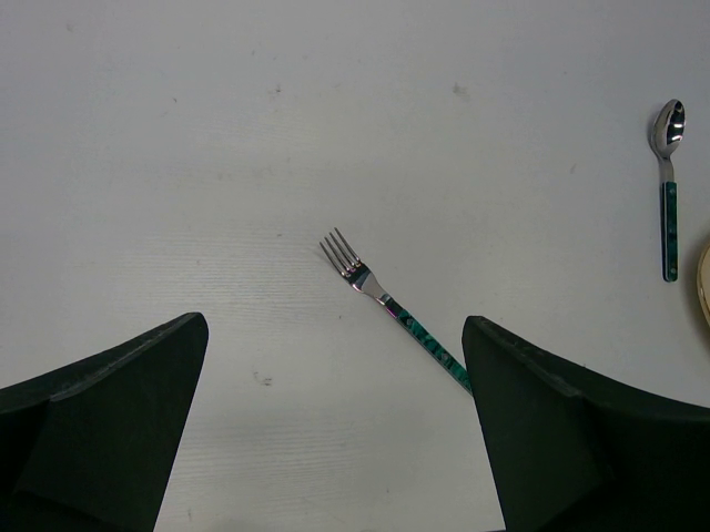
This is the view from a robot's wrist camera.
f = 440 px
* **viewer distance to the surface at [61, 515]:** 7.7 centimeters
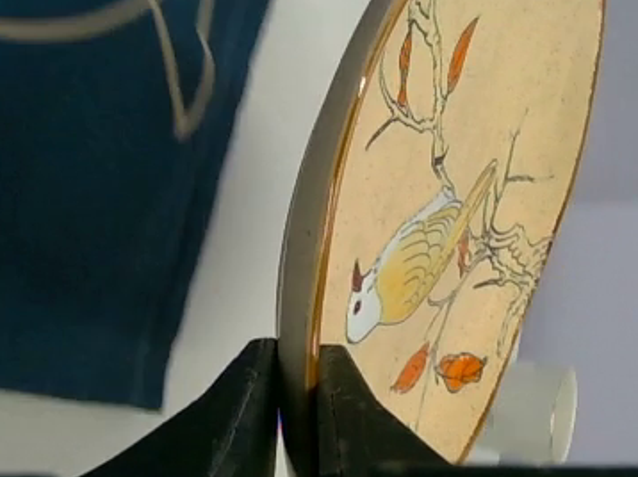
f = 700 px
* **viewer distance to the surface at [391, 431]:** 9.3 centimeters
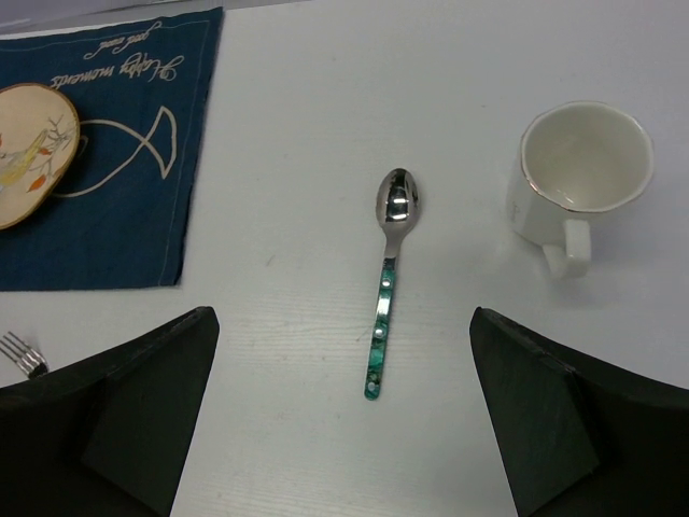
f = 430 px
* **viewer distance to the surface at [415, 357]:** 37.2 centimeters
